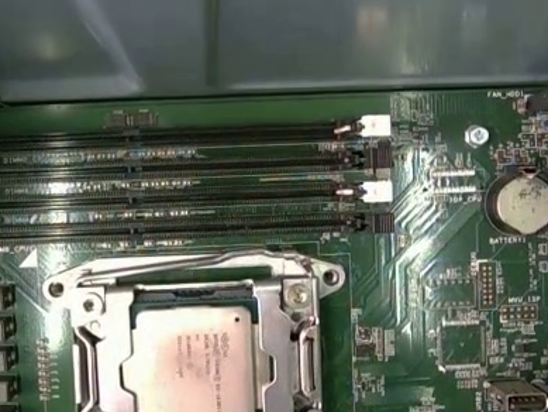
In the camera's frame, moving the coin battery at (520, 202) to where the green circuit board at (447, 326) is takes 2.2 cm to the left, 4.3 cm down and 0.7 cm forward.
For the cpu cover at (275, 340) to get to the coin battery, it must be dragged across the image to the right.
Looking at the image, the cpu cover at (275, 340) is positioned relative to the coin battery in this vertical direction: down.
